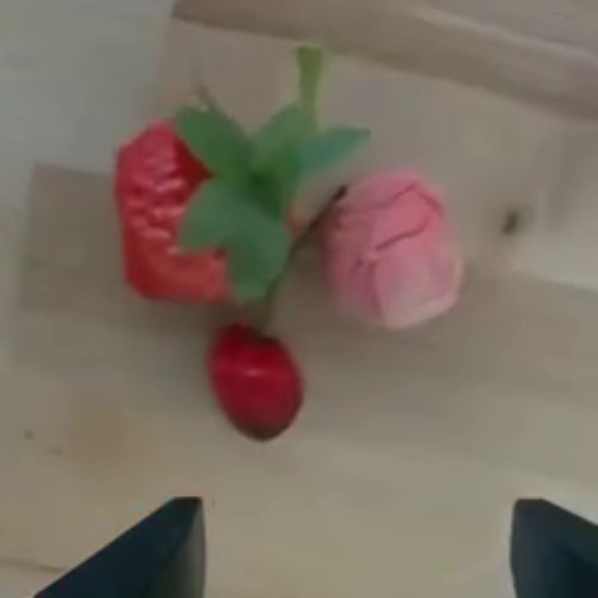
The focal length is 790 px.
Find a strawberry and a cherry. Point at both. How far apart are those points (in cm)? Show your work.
Strawberry: pixel (169, 208), depth ≈ 13.0 cm
Cherry: pixel (256, 382), depth ≈ 15.0 cm
Offset in the image plane ≈ 3.1 cm
Depth offset = 15.0 − 13.0 = 2.0 cm
Total distance = √(offset in the image plane² + depth offset²) = √(3.1² + 2.0²) = 3.7 cm
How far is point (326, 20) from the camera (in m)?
0.143
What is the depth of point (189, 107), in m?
0.145
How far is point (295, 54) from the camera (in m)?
0.144
